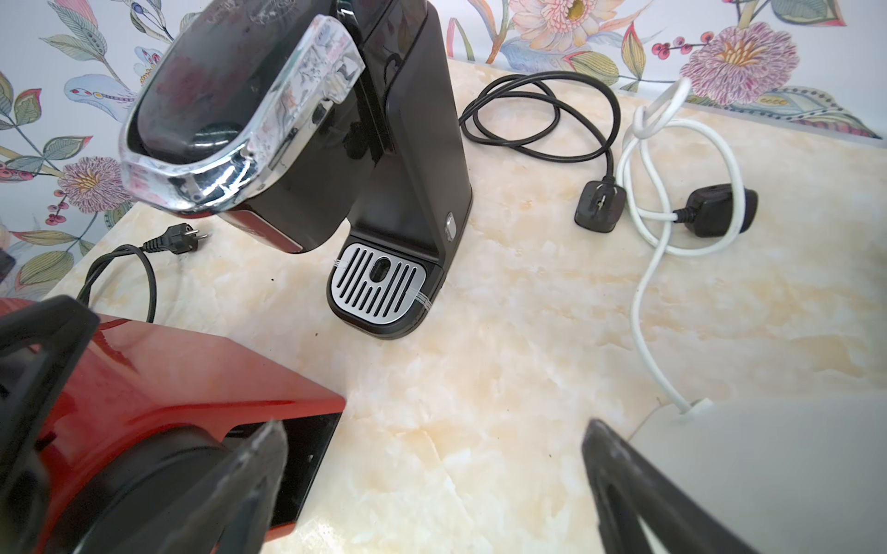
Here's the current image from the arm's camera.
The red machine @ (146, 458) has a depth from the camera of 127 millimetres.
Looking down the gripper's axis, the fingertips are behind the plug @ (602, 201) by 237 millimetres.
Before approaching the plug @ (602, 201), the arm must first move 163 millimetres right and 5 millimetres up.
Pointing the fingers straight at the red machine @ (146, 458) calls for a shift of 118 millimetres left and 35 millimetres down.
